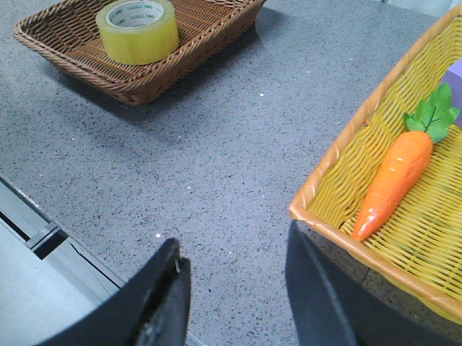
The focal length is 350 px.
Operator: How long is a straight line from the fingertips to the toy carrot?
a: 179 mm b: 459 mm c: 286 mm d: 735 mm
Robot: c
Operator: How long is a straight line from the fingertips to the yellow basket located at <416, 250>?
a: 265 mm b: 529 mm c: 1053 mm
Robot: a
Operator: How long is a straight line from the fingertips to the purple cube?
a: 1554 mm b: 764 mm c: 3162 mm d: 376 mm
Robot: d
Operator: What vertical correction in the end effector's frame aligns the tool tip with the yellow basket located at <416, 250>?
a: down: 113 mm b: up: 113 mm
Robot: a
